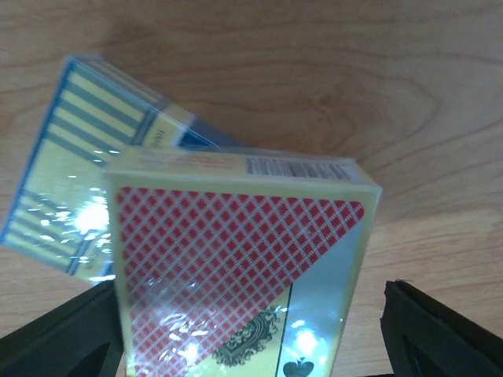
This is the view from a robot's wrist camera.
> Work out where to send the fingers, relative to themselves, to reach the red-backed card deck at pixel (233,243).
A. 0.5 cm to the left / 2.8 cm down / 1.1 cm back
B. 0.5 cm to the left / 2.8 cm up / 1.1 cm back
B
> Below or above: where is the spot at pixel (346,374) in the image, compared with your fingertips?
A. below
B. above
A
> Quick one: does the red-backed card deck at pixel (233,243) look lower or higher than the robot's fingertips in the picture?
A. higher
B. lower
A
